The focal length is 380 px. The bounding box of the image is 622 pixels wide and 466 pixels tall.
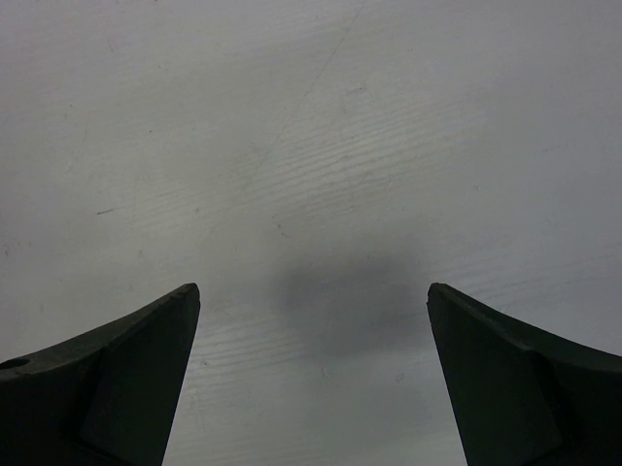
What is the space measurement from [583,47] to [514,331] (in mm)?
156

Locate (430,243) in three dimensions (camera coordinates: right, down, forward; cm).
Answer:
(5.5, 0.2, 18.8)

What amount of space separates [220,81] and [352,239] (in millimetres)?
104

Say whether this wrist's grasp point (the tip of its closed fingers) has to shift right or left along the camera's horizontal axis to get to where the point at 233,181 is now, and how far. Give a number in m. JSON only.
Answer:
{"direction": "left", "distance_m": 0.042}

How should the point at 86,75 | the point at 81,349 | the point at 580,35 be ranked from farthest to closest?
the point at 86,75 → the point at 580,35 → the point at 81,349

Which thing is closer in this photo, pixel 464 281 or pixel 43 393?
pixel 43 393

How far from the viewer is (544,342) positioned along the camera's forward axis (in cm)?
8.6

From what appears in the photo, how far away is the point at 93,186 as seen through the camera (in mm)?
202

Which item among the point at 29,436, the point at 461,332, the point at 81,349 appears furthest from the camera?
the point at 461,332

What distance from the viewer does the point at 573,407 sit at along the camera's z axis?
66 mm

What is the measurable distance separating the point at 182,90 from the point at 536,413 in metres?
0.198

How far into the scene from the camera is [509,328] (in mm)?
96

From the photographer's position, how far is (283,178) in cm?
19.2

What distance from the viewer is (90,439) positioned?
3.07 inches

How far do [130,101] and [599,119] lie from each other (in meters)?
0.230

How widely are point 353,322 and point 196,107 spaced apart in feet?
0.445

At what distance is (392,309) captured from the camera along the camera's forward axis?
0.192 metres

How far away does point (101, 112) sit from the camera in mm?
199

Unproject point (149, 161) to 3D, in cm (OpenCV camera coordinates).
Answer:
(-8.8, -4.0, 19.8)

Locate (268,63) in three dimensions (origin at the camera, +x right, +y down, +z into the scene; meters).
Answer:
(-0.025, -0.087, 0.189)

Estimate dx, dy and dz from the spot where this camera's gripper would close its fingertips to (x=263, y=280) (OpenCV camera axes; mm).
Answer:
(-27, 3, 48)

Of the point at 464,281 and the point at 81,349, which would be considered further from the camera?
the point at 464,281

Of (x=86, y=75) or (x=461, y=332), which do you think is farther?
(x=86, y=75)

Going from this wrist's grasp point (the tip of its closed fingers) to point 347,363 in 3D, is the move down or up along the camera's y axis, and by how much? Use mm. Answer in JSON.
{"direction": "down", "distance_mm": 46}

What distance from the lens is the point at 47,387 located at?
0.066 m

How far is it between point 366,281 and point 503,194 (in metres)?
0.078

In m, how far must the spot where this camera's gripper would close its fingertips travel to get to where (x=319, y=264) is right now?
0.045
